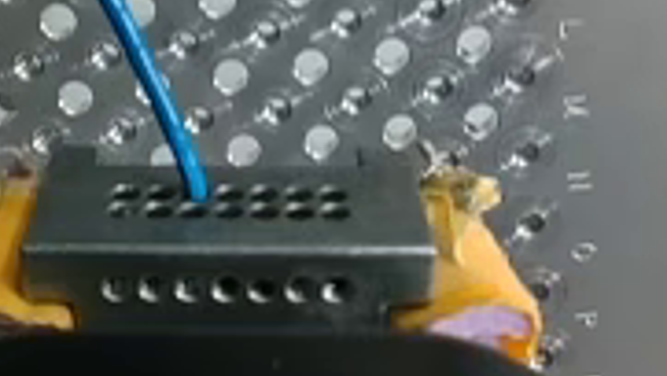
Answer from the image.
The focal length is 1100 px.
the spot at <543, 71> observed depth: 28 cm.
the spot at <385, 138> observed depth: 28 cm.
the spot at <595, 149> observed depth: 28 cm.
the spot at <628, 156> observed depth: 29 cm.
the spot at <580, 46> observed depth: 27 cm.
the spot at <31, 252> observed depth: 12 cm.
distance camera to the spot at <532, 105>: 28 cm.
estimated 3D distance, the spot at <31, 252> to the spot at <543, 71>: 18 cm.
